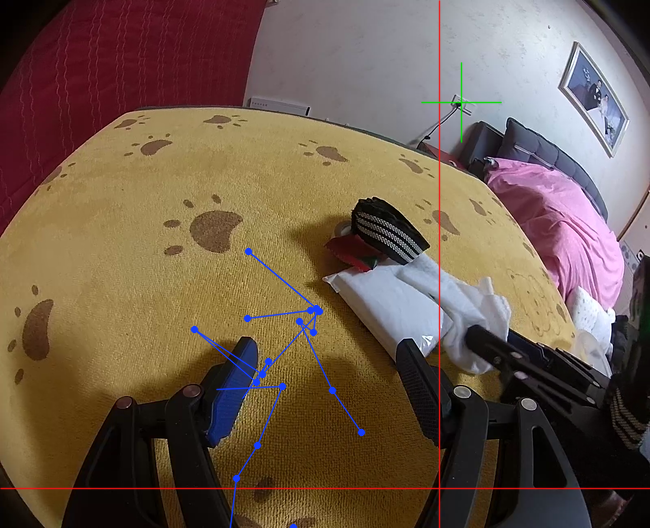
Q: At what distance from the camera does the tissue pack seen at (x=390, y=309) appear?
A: 14.2 centimeters
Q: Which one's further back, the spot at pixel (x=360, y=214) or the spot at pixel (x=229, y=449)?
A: The spot at pixel (x=360, y=214)
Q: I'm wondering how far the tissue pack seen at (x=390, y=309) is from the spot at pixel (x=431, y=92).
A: 171.2 centimeters
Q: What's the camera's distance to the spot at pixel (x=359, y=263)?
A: 15.6 centimeters
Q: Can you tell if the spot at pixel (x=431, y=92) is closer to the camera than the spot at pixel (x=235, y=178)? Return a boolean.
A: False
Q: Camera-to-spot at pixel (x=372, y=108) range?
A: 133.3 centimeters
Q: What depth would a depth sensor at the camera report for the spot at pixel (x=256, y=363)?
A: 11.3 centimeters
